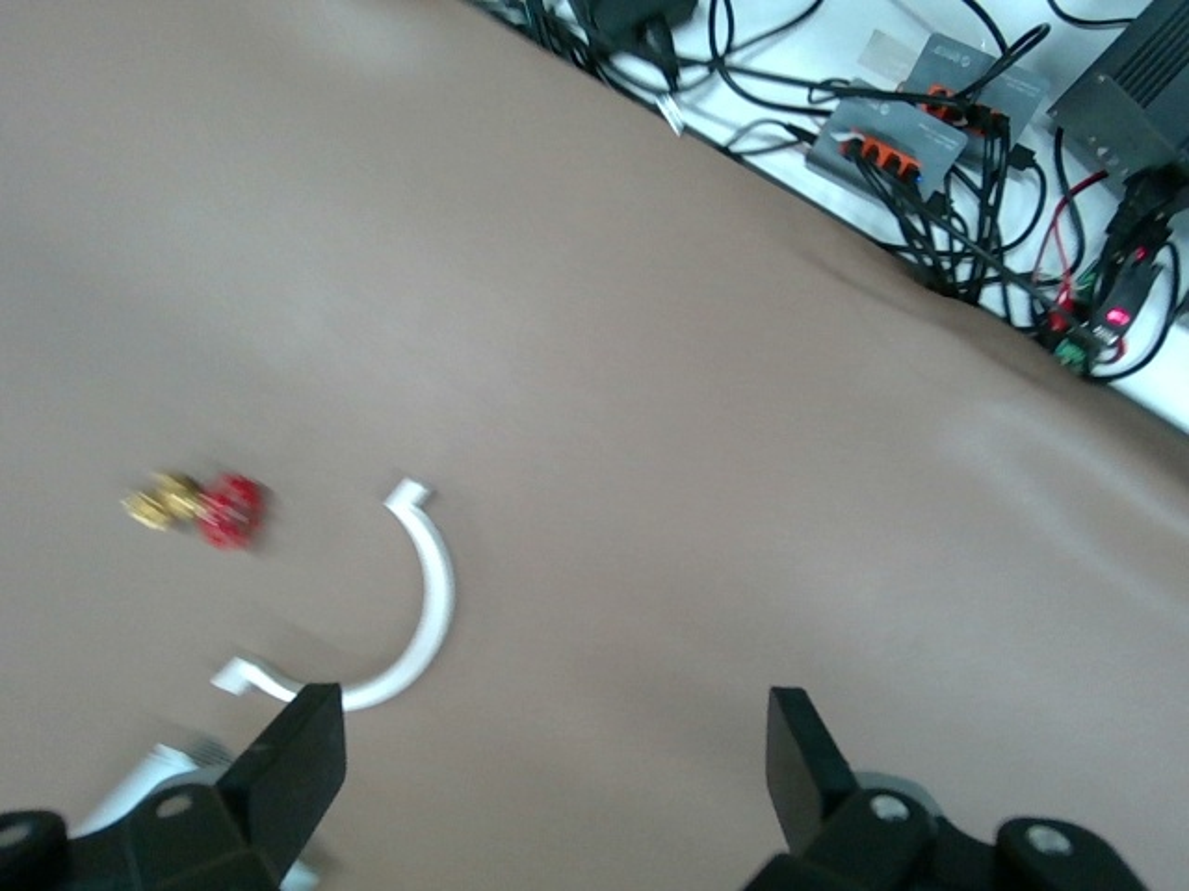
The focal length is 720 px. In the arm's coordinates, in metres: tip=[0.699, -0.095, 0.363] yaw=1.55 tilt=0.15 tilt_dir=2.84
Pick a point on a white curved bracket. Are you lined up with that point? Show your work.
White curved bracket: at (242, 672)
Going straight down, the gripper lands at: (567, 564)
Gap right in the picture ≈ -0.229 m
Gap up in the picture ≈ -0.069 m
Picture right, in the arm's axes = (cos(yaw), sin(yaw)) = (cos(1.55), sin(1.55)) = (0.021, 1.000)
Picture up, in the arm's axes = (-sin(yaw), cos(yaw)) = (-1.000, 0.021)
Move = gap right * picture right + gap up * picture up = -0.229 * (0.021, 1.000) + (-0.069) * (-1.000, 0.021) = (0.064, -0.230) m
Goal = tip + move = (0.699, -0.095) + (0.064, -0.230) = (0.763, -0.325) m
Length of the move = sqrt(0.064^2 + (-0.230)^2) = 0.239 m
Lined up (within 0.02 m)? 0.239 >= 0.02, so no
